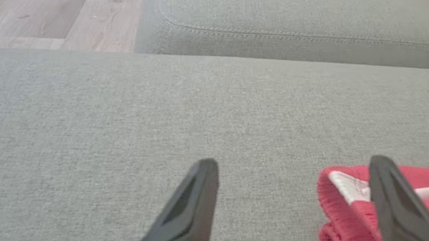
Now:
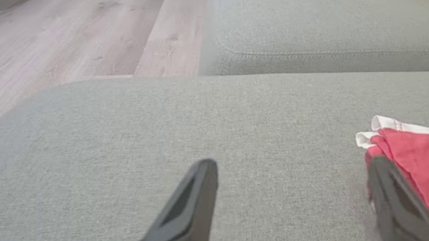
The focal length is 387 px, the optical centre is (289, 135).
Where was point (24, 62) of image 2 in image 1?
out of view
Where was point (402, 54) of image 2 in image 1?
[376, 43]
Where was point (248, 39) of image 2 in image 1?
[195, 9]
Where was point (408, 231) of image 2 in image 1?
on the gripper
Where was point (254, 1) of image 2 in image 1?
out of view
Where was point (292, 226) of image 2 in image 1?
out of view
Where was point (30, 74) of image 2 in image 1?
out of view
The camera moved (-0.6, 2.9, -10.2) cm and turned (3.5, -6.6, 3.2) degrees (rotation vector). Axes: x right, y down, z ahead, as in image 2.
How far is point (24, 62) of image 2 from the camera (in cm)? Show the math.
Same point in image 1: out of view, so can't triangulate
Estimated depth ≈ 135.2 cm
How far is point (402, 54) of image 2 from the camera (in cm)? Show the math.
Same point in image 1: (376, 43)
Lens distortion: small
Corrected for the turn = (376, 43) rotated by (-3.5, 6.6, -3.2) degrees = (418, 59)
Disparity in x = 418 − 402 = 16 px
Pixels from centre = 418 − 289 = 129 px
Depth = (focal length × move right − pixels from centre × move ahead) / disparity = (387 × (-0.6) − 129 × (-10.2)) / 16 = (-232.2 − (-1315.8)) / 16 = 1083.6 / 16 = 67.7 cm
